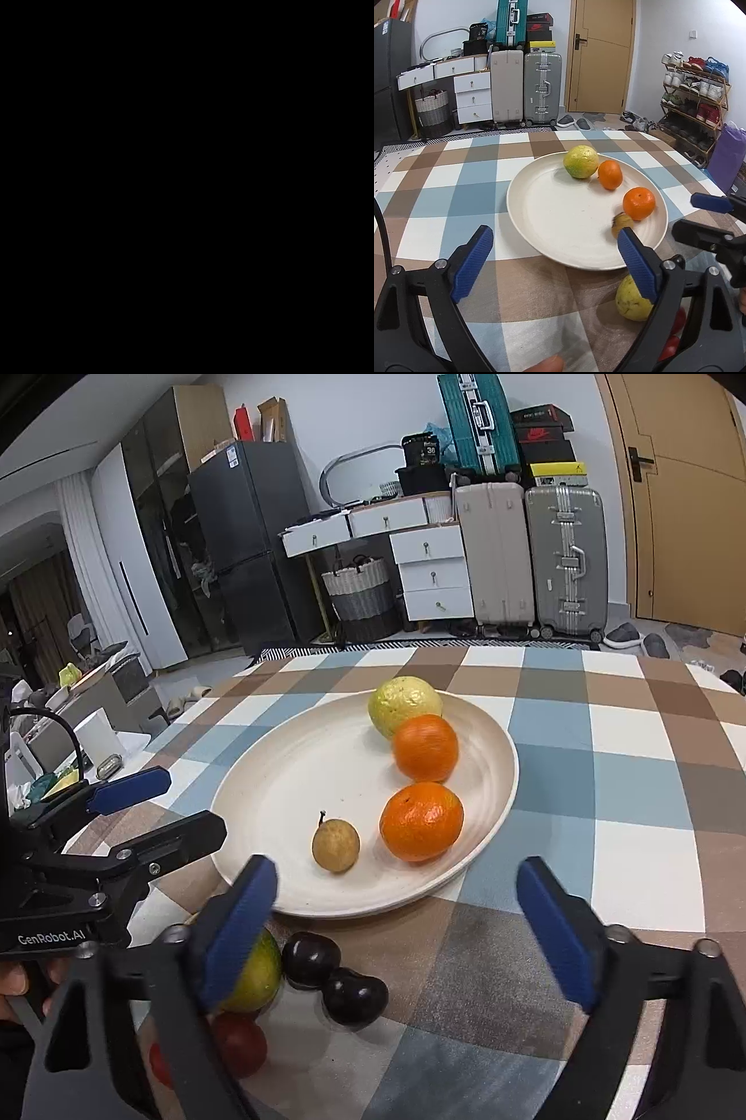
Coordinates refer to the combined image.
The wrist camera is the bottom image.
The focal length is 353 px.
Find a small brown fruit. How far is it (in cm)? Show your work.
Pixel: (336, 845)
Endpoints: (328, 871), (343, 820)
Apparent size = sqrt((343 - 328)^2 + (871 - 820)^2) = 53 px
Physical size: about 2.8 cm
Depth = focal length * physical size / apparent size = 353 * 2.8 / 53 = 18.6 cm
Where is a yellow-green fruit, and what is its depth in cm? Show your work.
Pixel: (404, 710)
Endpoints: (371, 719), (434, 688)
Apparent size = sqrt((434 - 371)^2 + (719 - 688)^2) = 70 px
Physical size: about 4.8 cm
Depth = focal length * physical size / apparent size = 353 * 4.8 / 70 = 24.2 cm
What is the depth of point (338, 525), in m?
1.492
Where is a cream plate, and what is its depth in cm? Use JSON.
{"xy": [289, 788], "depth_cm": 24.7}
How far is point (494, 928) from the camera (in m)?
0.144
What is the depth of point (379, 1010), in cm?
11.4
